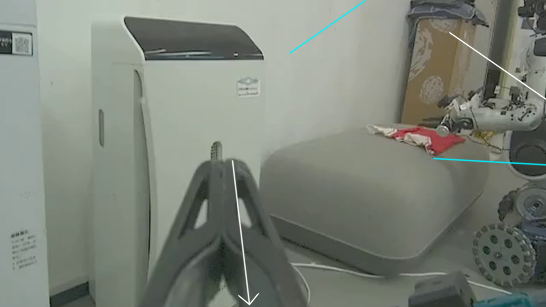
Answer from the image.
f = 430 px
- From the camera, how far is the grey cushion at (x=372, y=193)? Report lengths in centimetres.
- Approx. 143 cm.
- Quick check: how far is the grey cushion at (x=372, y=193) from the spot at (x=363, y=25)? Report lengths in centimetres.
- Approx. 95 cm.
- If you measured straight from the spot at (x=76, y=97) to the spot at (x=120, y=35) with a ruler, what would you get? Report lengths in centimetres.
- Approx. 33 cm.
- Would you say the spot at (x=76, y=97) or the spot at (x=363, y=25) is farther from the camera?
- The spot at (x=363, y=25).
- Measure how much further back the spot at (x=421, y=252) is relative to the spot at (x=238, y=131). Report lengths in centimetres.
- Approx. 52 cm.
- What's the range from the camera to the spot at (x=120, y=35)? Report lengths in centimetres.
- Approx. 75 cm.
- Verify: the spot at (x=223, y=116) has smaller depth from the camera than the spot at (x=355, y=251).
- Yes.
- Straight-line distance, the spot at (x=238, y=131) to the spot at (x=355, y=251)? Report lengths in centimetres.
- Approx. 74 cm.
